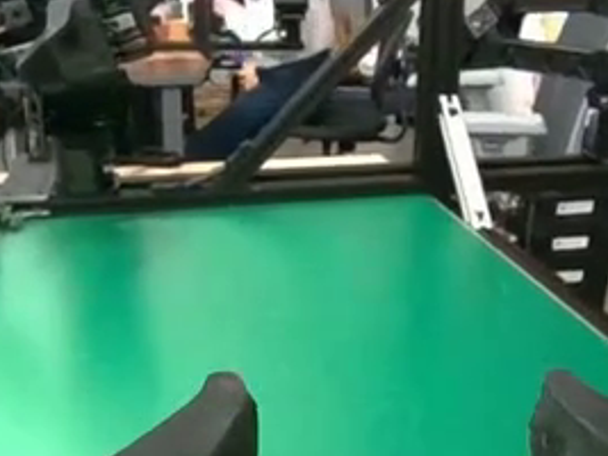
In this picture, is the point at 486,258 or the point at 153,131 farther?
the point at 153,131

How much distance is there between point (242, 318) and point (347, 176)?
326 mm

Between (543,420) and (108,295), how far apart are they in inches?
19.04

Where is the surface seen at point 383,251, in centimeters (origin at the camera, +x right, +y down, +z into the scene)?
(6.7, 2.1, 61.5)

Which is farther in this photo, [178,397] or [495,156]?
[495,156]

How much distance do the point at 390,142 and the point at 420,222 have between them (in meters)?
0.233

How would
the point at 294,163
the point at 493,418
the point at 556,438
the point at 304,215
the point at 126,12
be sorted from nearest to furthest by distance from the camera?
the point at 556,438
the point at 493,418
the point at 126,12
the point at 304,215
the point at 294,163

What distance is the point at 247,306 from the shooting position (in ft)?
1.721

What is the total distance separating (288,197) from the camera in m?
0.768

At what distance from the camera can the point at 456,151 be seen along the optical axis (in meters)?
0.755

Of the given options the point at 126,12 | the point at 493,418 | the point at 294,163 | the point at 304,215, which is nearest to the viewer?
the point at 493,418

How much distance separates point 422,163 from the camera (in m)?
0.823

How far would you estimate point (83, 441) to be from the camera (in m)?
0.382

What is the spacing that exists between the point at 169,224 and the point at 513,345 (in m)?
0.350

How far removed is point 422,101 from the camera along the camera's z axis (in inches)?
31.95

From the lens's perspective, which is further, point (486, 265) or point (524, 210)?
point (524, 210)

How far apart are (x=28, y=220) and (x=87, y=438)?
37.5 centimetres

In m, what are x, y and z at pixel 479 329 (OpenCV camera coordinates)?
(0.116, 0.067, 0.482)

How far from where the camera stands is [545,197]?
0.877 metres

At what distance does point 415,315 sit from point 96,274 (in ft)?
0.830

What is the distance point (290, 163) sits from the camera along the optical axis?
0.813 meters

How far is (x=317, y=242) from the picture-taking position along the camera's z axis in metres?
0.636

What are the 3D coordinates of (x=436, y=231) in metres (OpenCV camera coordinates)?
(0.118, 0.004, 0.654)
